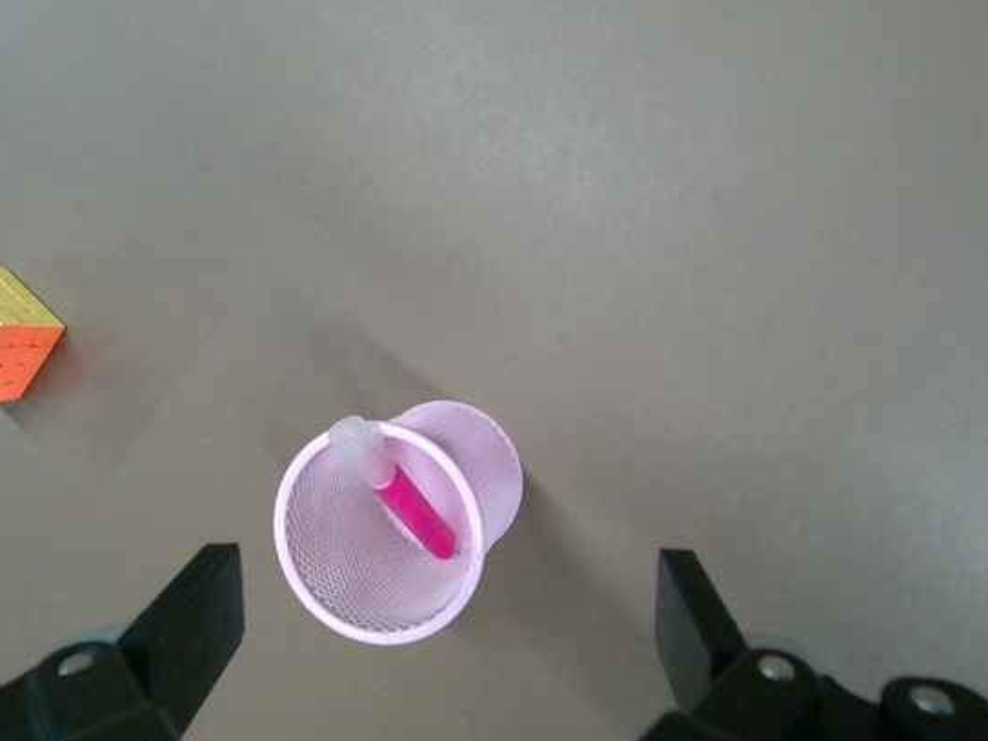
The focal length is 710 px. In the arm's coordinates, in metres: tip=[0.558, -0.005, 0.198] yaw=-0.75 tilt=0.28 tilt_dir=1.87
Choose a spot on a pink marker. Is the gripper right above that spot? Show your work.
Pink marker: pixel (353, 439)
Going straight down, the gripper lands at: (572, 465)
Gap right in the picture ~ -0.067 m
Gap up in the picture ~ 0.025 m
Picture right, in the arm's axes = (cos(yaw), sin(yaw)) = (cos(-0.75), sin(-0.75)) = (0.732, -0.682)
Picture up, in the arm's axes = (-sin(yaw), cos(yaw)) = (0.682, 0.732)
Move = gap right * picture right + gap up * picture up = -0.067 * (0.732, -0.682) + 0.025 * (0.682, 0.732) = (-0.032, 0.064) m
Target = tip + move = (0.558, -0.005) + (-0.032, 0.064) = (0.526, 0.059) m
Length of the move = sqrt((-0.032)**2 + 0.064**2) = 0.072 m
Lined up (within 0.02 m)? 0.072 >= 0.02, so no
